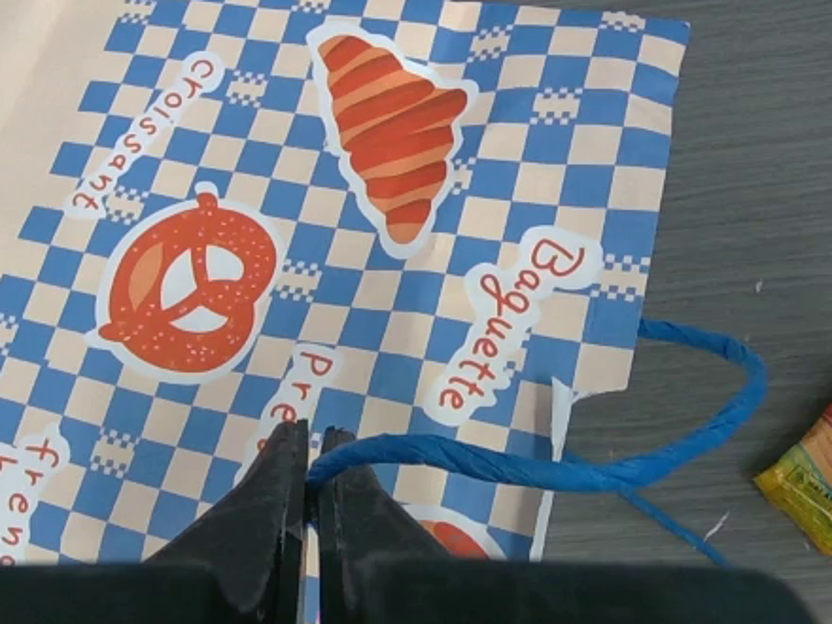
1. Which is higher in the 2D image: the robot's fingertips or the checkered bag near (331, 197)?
the checkered bag near (331, 197)
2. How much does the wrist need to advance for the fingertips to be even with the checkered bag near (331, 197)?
~5.1 in
